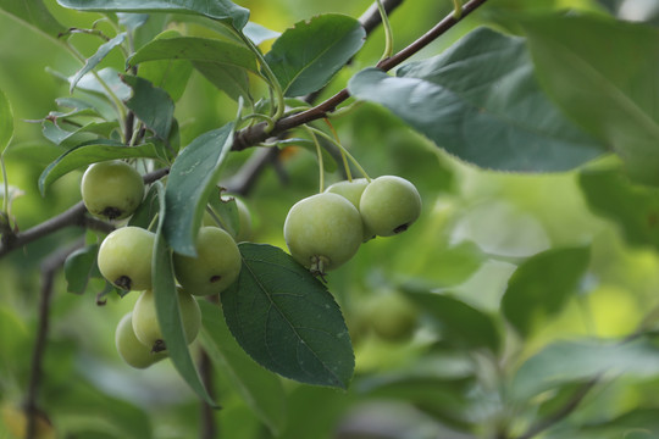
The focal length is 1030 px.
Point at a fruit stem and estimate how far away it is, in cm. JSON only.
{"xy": [320, 159], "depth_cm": 36.0}
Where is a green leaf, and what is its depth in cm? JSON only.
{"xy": [482, 106], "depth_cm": 27.9}
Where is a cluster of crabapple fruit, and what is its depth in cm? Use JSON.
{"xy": [137, 261], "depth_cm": 30.2}
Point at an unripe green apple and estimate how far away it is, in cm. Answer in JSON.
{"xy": [322, 232], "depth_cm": 32.1}
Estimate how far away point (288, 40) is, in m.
0.338
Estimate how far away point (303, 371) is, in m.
0.325
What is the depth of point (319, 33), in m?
0.339
